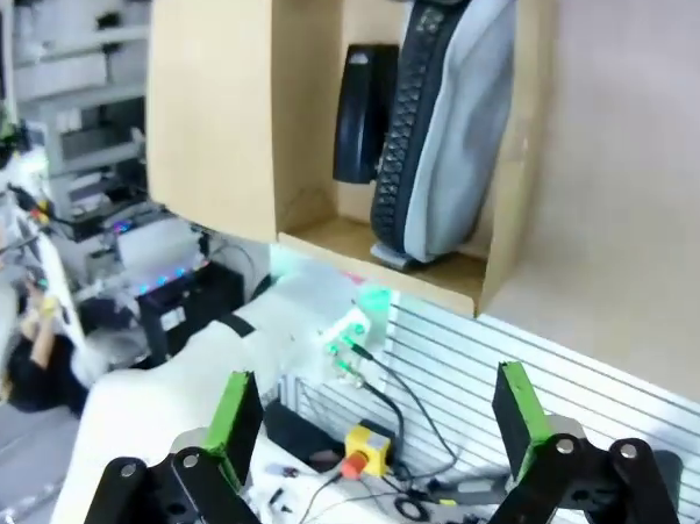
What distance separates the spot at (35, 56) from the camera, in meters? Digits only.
1.28
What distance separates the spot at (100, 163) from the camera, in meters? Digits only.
1.59
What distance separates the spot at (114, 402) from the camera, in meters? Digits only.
0.39
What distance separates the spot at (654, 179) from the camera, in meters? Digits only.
0.24
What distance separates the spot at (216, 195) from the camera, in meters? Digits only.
0.38
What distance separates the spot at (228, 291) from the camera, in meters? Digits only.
2.05
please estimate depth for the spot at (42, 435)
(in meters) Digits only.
2.75
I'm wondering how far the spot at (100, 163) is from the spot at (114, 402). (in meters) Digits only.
1.57
